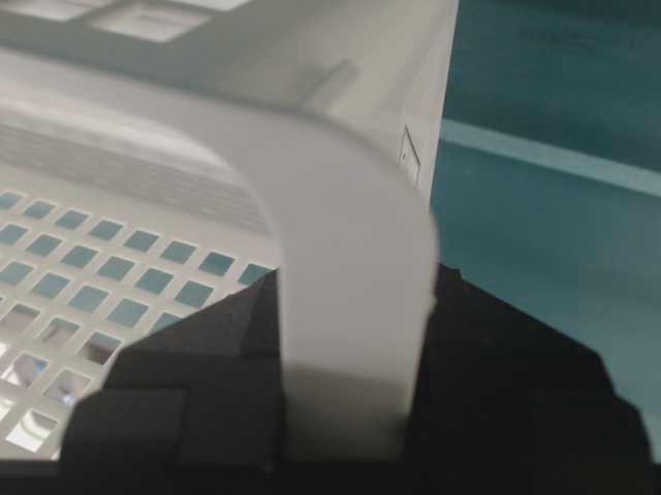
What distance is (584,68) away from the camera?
1.073ft

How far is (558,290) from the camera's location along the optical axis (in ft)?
1.31

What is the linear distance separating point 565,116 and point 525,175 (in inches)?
1.61

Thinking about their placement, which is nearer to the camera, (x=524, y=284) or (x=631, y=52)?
(x=631, y=52)

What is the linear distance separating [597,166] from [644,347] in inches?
4.65

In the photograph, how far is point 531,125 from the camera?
1.160 ft

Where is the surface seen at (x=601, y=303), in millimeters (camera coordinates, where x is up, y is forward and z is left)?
(-27, 390, -160)

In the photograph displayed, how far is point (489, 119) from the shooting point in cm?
36.2

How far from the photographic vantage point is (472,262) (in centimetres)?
41.6

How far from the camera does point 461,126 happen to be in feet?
1.22

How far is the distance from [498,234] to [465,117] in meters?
0.07

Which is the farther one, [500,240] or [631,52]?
[500,240]

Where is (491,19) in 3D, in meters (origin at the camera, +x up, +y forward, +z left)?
(0.119, 0.334, -0.082)

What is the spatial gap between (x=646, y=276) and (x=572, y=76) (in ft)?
0.40

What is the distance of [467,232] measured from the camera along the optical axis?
40.7 cm

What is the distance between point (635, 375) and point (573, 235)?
0.10 metres

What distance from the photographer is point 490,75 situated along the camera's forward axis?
349 mm

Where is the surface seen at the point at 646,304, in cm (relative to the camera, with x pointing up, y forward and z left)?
(-2.7, 37.8, -18.0)

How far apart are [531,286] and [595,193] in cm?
7.3

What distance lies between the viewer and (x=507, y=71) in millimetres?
344
